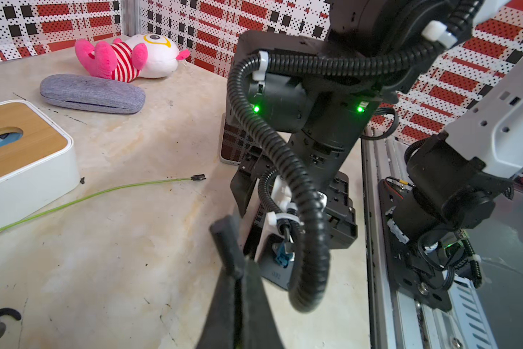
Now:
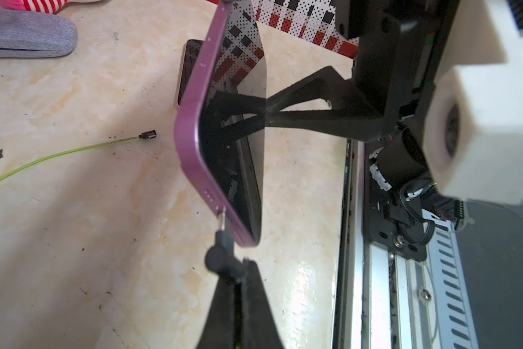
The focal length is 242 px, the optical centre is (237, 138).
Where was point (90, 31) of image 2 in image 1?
[151, 98]
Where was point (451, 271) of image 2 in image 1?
[479, 326]
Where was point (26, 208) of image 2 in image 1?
[101, 225]
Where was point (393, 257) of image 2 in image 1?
[420, 306]
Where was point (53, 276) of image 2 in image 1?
[121, 284]
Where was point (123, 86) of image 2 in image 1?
[177, 139]
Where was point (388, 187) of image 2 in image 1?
[406, 240]
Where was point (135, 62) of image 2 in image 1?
[185, 122]
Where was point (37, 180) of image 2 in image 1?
[110, 204]
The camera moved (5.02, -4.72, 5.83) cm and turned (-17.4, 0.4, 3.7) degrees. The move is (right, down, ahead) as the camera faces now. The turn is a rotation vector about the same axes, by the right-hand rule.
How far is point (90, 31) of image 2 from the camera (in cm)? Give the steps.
Match in image 1: (151, 98)
Lens distortion: small, but non-square pixels can throw off triangulation
Estimated depth ≈ 38.8 cm
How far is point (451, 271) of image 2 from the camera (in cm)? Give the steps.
Match in image 1: (479, 326)
Lens distortion: small, but non-square pixels can throw off triangulation
Estimated depth ≈ 27.6 cm
